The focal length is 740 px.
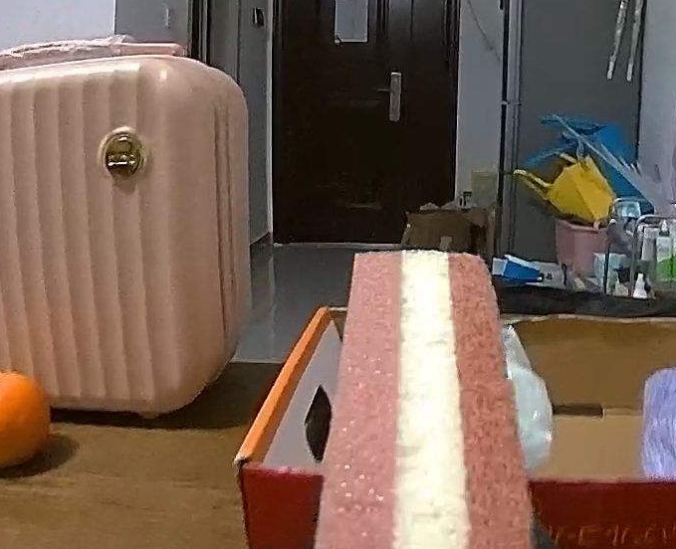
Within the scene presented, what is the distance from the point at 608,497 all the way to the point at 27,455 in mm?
334

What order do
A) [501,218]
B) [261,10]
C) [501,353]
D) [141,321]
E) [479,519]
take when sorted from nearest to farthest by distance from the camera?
1. [479,519]
2. [501,353]
3. [141,321]
4. [501,218]
5. [261,10]

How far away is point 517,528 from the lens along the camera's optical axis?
0.097 m

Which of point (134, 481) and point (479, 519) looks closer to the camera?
point (479, 519)

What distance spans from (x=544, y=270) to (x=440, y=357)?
2.824m

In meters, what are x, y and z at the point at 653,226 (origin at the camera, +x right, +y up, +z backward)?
(0.817, 0.138, -1.822)

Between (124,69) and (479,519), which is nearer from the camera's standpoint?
(479,519)

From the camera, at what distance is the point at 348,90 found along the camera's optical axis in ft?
15.465

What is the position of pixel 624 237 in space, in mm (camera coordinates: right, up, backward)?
(789, 113, -1960)

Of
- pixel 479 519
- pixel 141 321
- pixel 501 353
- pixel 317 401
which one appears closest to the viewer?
pixel 479 519

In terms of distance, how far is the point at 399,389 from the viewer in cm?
12.6

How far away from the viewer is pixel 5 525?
0.357 m

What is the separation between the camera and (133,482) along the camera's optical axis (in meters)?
0.405

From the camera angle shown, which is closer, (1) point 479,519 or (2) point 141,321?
(1) point 479,519

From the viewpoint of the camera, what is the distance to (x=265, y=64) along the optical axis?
4.679 meters

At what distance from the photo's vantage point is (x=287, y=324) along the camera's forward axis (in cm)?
322.5

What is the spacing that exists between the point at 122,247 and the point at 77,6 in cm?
249.0

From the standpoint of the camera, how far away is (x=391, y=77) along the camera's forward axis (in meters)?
4.660

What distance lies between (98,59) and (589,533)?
1.315 feet

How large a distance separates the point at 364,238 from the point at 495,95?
1259mm

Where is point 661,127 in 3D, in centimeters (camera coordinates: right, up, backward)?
(114.7, 55.1, -247.5)

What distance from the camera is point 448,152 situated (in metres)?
4.716

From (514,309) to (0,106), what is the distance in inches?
38.09
